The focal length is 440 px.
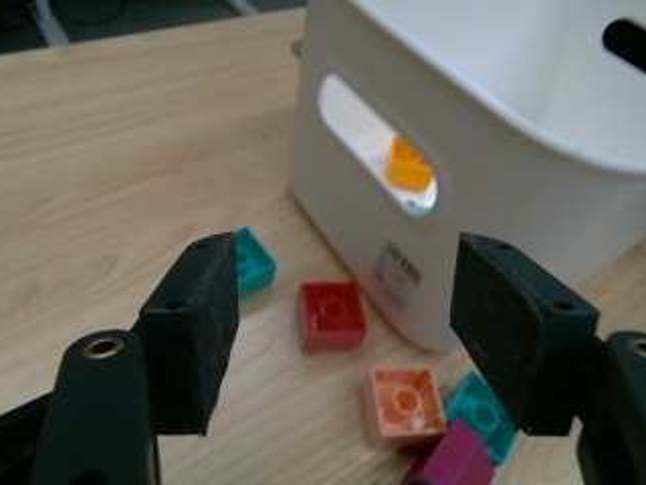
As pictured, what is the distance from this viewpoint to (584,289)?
0.301m

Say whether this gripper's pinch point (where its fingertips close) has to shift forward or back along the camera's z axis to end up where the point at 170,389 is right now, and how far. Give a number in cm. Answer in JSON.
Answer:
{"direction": "back", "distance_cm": 4.2}

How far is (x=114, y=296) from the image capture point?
23.5 cm

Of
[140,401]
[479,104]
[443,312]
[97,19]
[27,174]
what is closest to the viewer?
[140,401]

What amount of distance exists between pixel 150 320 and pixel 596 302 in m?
0.311

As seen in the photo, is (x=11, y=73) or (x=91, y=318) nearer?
(x=91, y=318)

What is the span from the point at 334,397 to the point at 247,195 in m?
0.147

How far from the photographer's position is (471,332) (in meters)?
0.095

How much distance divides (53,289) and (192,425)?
0.653 feet

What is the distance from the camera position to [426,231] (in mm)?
186

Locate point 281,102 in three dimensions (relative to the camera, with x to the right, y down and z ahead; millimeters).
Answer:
(-36, -120, 373)

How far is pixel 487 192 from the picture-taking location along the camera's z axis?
0.154m

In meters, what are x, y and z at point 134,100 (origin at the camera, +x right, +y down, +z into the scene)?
(-0.150, -0.113, 0.341)

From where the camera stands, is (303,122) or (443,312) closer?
(443,312)

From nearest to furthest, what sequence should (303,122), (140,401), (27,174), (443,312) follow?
1. (140,401)
2. (443,312)
3. (303,122)
4. (27,174)

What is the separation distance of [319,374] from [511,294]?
0.166 metres

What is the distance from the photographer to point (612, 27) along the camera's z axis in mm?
337

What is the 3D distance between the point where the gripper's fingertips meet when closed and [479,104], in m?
0.073

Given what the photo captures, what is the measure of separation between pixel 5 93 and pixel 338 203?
27.6cm

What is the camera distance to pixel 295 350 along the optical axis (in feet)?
0.773

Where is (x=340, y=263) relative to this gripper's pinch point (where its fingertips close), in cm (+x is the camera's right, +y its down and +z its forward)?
(0.6, 0.6, 16.4)

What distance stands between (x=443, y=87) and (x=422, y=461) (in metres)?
0.154

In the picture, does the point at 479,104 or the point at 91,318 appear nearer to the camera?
the point at 479,104

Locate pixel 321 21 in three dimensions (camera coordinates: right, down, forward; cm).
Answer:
(-0.1, -9.8, 19.4)

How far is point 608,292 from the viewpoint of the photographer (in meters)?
0.305

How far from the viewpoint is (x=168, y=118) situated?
0.335m

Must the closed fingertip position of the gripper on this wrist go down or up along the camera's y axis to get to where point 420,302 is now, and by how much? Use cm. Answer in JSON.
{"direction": "down", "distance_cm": 2.1}
